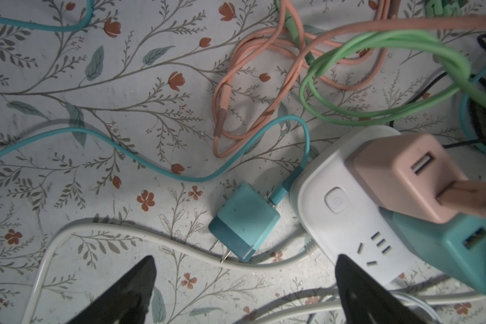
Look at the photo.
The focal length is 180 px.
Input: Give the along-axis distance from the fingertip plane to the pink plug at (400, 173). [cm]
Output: 1.5cm
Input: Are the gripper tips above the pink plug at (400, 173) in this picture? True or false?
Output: false
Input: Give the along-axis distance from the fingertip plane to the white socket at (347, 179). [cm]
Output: 5.3cm
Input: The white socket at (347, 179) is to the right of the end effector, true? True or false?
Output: true
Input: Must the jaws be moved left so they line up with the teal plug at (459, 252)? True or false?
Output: false
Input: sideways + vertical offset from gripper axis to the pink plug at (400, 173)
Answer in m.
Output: 0.077m right, then 0.042m up
